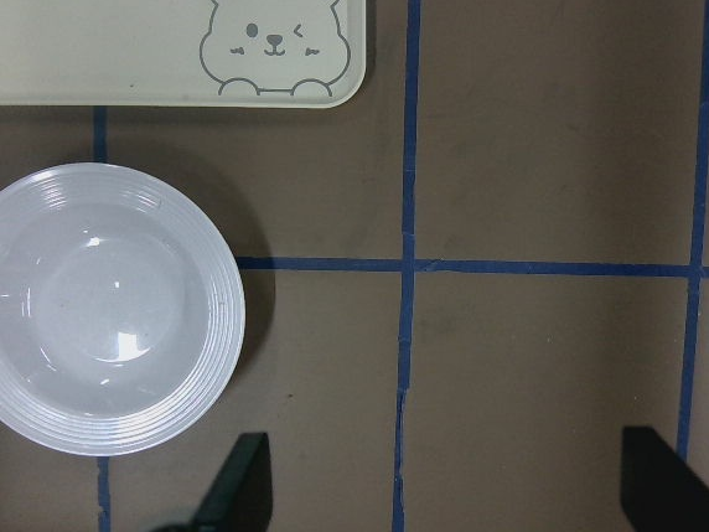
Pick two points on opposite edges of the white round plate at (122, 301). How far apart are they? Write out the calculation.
Physical span ≈ 22.2 cm
Edge pixels: (122, 168), (122, 453)
Span in the image = 453 − 168 = 285 px
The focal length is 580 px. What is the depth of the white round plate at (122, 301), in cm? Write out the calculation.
Distance = focal length × physical span ÷ span in the image = 580 × 22.2 ÷ 285 = 45.2 cm
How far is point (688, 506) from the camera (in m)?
0.111
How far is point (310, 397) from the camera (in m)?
0.478
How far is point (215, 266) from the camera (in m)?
0.436
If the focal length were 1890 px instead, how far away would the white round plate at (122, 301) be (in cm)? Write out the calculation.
Distance = focal length × physical span ÷ span in the image = 1890 × 22.2 ÷ 285 = 147.2 cm
